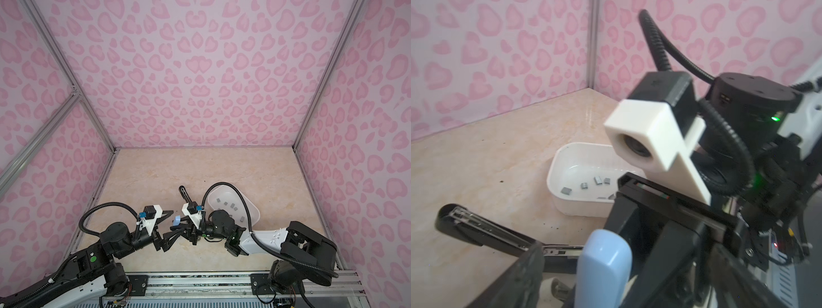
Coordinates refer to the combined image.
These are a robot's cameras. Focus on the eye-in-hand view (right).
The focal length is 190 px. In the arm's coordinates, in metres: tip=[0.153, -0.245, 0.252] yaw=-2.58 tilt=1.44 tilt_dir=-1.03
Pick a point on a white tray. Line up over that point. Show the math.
White tray: at (566, 206)
Where the gripper would land: (623, 255)
Offset right in the image ≈ -0.074 m
Offset up in the image ≈ 0.184 m
Image right, in the arm's axes = (cos(yaw), sin(yaw)) = (cos(-2.58), sin(-2.58)) = (-0.846, -0.533)
Image up, in the arm's axes = (-sin(yaw), cos(yaw)) = (0.533, -0.846)
Move = offset right * image right + offset up * image up = -0.074 * (-0.846, -0.533) + 0.184 * (0.533, -0.846) = (0.161, -0.116) m
Goal = tip + move = (0.153, -0.245) + (0.161, -0.116) = (0.314, -0.361) m
Length of the move = sqrt(0.161^2 + (-0.116)^2) = 0.198 m
Lined up already (within 0.02 m)? 0.198 >= 0.02, so no
